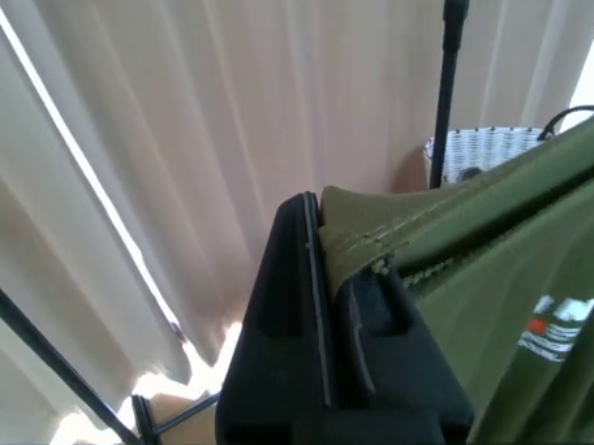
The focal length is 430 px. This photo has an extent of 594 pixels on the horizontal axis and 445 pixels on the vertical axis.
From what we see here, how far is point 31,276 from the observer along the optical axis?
2.599 feet

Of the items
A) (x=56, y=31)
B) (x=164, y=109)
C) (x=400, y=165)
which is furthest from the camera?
(x=400, y=165)

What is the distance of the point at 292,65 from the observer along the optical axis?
786 mm

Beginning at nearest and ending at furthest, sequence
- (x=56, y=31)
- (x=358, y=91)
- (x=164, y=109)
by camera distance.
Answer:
(x=56, y=31) → (x=164, y=109) → (x=358, y=91)

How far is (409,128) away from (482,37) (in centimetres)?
25.6

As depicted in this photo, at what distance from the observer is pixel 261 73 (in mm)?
784

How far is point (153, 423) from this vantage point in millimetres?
1066

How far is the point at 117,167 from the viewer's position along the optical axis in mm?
748

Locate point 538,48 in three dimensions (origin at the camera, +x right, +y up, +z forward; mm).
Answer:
(629, 454, 1135)

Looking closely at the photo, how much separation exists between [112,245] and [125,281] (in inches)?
4.16

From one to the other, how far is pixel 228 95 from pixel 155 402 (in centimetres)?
81.9

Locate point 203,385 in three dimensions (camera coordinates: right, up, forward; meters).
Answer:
(-0.250, -0.438, 1.136)

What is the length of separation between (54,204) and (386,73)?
0.708 metres

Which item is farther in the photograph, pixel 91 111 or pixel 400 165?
pixel 400 165

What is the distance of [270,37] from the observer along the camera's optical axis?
2.447ft

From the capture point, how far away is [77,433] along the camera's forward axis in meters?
1.058

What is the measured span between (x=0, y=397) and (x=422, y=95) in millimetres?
1174

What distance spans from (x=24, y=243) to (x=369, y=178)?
0.771 metres

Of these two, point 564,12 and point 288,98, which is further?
point 564,12

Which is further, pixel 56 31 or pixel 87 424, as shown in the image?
pixel 87 424

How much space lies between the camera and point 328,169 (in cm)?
101.2

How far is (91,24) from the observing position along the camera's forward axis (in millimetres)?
610

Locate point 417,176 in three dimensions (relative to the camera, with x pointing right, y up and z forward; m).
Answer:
(0.329, 0.127, 1.188)
